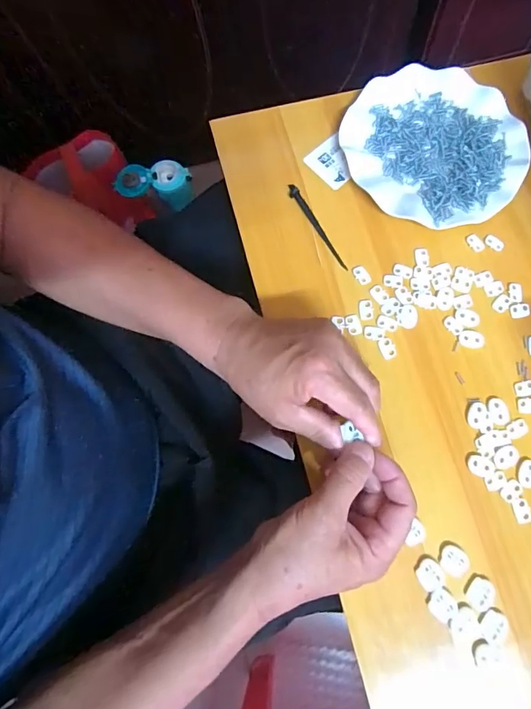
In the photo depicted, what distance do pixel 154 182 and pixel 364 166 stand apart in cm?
47.5

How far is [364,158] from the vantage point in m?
0.41

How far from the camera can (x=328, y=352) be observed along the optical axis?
0.963 ft

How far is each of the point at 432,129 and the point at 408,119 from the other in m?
0.03

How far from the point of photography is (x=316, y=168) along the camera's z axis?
0.43m

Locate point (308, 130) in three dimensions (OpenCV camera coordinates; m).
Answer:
(0.051, -0.239, 0.427)

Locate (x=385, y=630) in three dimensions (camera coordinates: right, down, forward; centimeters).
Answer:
(10.0, 20.8, 34.9)

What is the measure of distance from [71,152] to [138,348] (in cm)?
49.0

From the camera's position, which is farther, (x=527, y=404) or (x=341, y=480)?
(x=527, y=404)

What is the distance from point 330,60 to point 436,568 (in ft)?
2.73

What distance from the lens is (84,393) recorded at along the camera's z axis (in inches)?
14.37

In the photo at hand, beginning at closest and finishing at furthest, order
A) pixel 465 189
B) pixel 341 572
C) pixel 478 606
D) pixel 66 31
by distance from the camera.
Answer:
1. pixel 341 572
2. pixel 478 606
3. pixel 465 189
4. pixel 66 31

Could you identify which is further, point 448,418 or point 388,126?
point 388,126

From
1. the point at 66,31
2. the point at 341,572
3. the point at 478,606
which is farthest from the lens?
the point at 66,31

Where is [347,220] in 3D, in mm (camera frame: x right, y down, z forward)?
(88, -139, 413)

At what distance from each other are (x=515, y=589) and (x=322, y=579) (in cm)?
17.8

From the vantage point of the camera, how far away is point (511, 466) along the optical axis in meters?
0.35

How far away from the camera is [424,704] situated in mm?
333

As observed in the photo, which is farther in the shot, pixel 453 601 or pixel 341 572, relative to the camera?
pixel 453 601

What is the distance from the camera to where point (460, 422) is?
1.205ft

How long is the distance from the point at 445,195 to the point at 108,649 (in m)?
0.45

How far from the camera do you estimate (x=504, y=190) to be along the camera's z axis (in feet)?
1.25

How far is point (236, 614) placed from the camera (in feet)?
0.96
